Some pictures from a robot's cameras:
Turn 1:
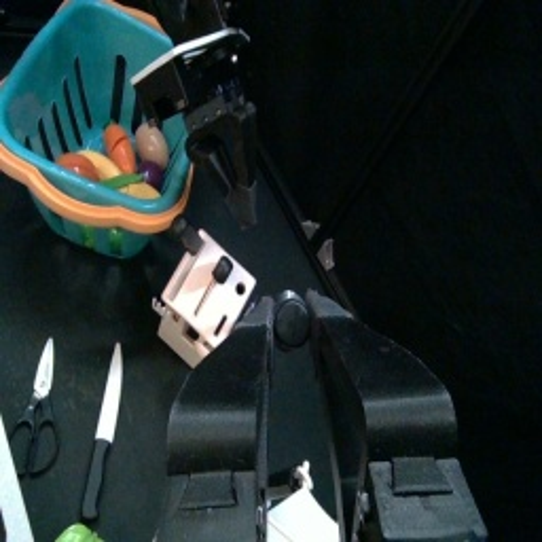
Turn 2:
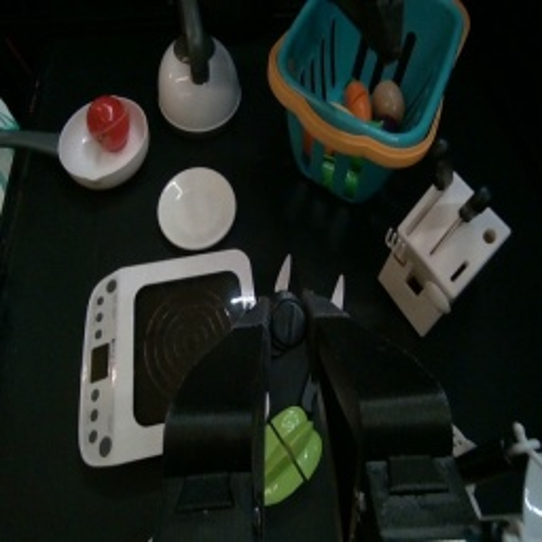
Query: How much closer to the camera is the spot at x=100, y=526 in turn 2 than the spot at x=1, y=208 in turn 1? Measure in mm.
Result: 100 mm.
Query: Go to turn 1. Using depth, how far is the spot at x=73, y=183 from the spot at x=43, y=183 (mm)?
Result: About 24 mm.
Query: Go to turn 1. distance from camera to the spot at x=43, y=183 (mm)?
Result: About 295 mm.
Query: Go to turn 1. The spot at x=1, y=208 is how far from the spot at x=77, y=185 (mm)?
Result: About 161 mm.
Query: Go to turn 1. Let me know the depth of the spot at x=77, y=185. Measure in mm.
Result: About 302 mm.
